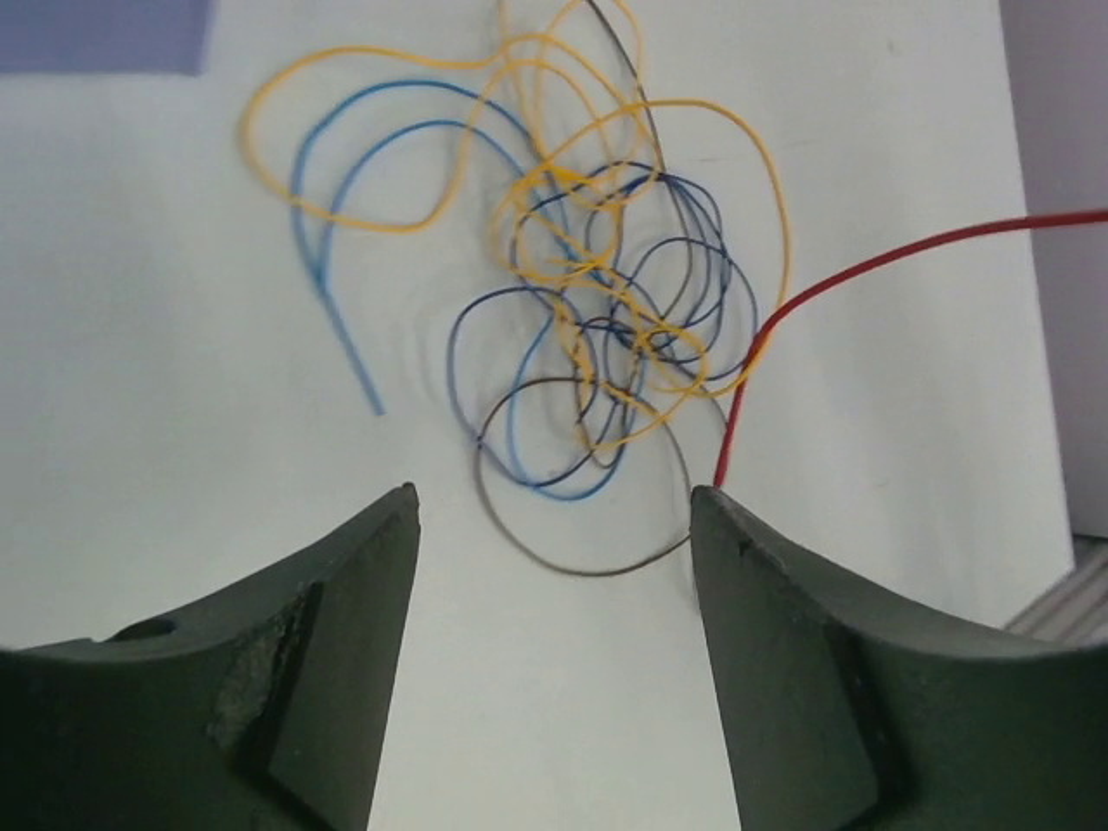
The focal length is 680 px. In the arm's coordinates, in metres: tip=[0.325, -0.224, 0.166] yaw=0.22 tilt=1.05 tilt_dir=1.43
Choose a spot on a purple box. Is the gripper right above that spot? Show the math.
Purple box: pixel (47, 35)
Going straight down, the gripper lands at: (362, 485)
Offset right in the image ≈ -0.108 m
Offset up in the image ≈ 0.141 m
Image right, in the arm's axes = (cos(yaw), sin(yaw)) = (cos(0.22), sin(0.22)) = (0.976, 0.218)
Image up, in the arm's axes = (-sin(yaw), cos(yaw)) = (-0.218, 0.976)
Move = offset right × image right + offset up × image up = -0.108 × (0.976, 0.218) + 0.141 × (-0.218, 0.976) = (-0.136, 0.114) m
Target = tip + move = (0.325, -0.224) + (-0.136, 0.114) = (0.189, -0.110) m
Length of the move = √((-0.136)² + 0.114²) = 0.177 m
Lined up (within 0.02 m)? 0.177 ≥ 0.02, so no
